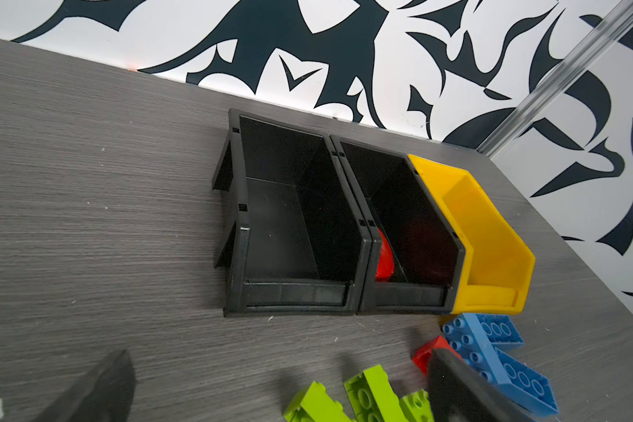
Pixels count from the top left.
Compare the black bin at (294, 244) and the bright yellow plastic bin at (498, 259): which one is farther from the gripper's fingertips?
The bright yellow plastic bin.
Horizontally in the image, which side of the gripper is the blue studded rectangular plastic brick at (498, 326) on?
Right.
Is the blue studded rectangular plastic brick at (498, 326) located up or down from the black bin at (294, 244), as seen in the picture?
Down.
